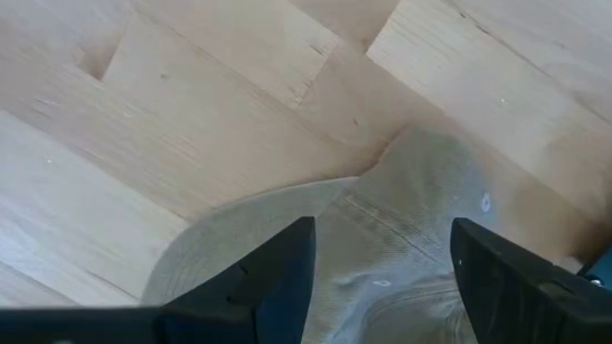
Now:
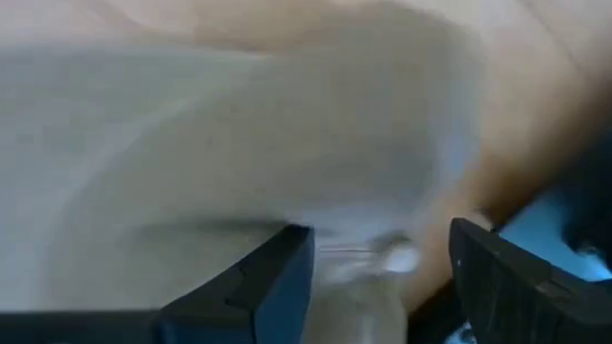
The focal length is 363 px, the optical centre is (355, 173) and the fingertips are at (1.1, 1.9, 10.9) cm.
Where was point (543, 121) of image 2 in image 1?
out of view
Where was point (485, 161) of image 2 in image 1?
[569, 217]
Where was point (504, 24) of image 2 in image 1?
[568, 119]
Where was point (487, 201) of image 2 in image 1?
[577, 247]
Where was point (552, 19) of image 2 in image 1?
[605, 113]
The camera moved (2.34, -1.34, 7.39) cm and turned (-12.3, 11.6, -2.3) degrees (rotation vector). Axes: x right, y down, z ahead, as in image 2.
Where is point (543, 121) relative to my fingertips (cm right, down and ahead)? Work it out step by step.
Match in image 1: out of view, so can't triangulate
Estimated depth ~ 16.1 cm
Right of the camera = (x - centre x) * depth / focal length = (543 - 355) * 16.1 / 363 = 8.3 cm
Down from the camera = (y - centre y) * depth / focal length = (121 - 173) * 16.1 / 363 = -2.3 cm
Offset = (right, down, depth) - fingertips = (8.3, -2.3, 16.1) - (1.1, 1.9, 10.9) = (7.2, -4.2, 5.2) cm
Between the fingers? no
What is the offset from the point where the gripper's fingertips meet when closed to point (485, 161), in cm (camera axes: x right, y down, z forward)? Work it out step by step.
Match in image 1: (569, 217)
Lens distortion: small
Without the rotation = (569, 217) rotated by (12.3, -11.6, 2.3) degrees = (478, 144)
Disparity in y = 144 - 161 = -17 px
Pixels from centre = 144 - 173 = -29 px
Depth = (focal length * move down - pixels from centre * move ahead) / disparity = (363 * (-1.34) - (-29) * 7.39) / (-17) = (-486.42 - (-214.31)) / (-17) = -272.11 / (-17) = 16.0 cm
Right of the camera = (x - centre x) * depth / focal length = (485 - 355) * 16.0 / 363 = 5.7 cm
Down from the camera = (y - centre y) * depth / focal length = (161 - 173) * 16.0 / 363 = -0.5 cm
Offset = (right, down, depth) - fingertips = (5.7, -0.5, 16.0) - (1.1, 1.9, 10.9) = (4.6, -2.4, 5.1) cm
Between the fingers? no
